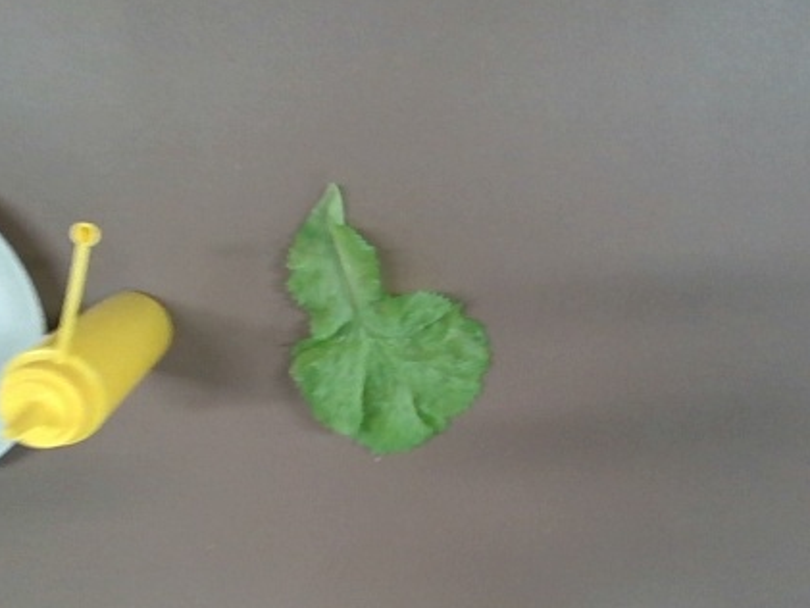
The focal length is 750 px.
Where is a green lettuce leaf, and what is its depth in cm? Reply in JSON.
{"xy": [387, 368], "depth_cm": 47.3}
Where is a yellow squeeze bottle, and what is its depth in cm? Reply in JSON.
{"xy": [58, 389], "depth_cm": 32.0}
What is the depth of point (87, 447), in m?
0.49
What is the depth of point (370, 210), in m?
0.45
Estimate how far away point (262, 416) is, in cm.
49.0
